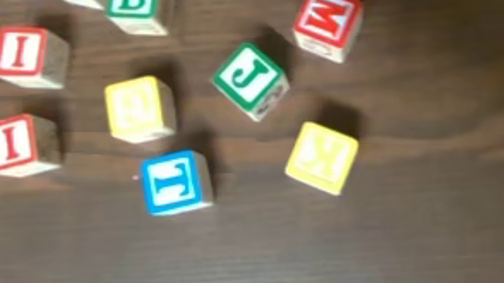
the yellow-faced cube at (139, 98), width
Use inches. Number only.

1.4

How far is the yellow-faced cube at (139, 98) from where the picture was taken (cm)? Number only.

31.5

